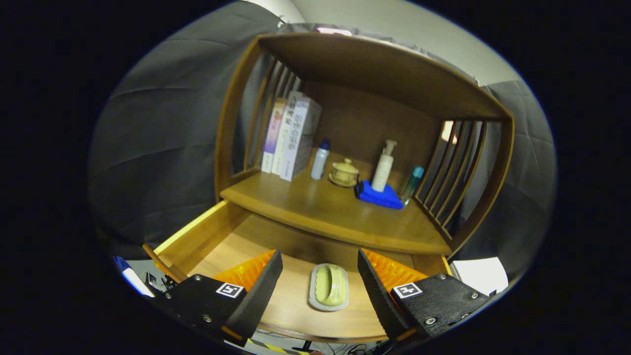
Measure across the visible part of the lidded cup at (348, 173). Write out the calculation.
Real size ~ 8.3 cm
Opposite edges: (331, 168), (358, 177)
Apparent size = sqrt((358 - 331)**2 + (177 - 168)**2) = 28 px
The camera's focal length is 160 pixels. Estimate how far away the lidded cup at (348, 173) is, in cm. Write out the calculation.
Distance from the camera = focal length * real size / apparent size = 160 * 8.3 / 28 = 47.4 cm
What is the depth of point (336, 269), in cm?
25.7
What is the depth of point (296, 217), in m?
0.279
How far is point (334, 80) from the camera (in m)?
0.418
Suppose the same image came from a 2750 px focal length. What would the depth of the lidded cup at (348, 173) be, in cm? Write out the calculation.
Distance from the camera = focal length * real size / apparent size = 2750 * 8.3 / 28 = 815.2 cm
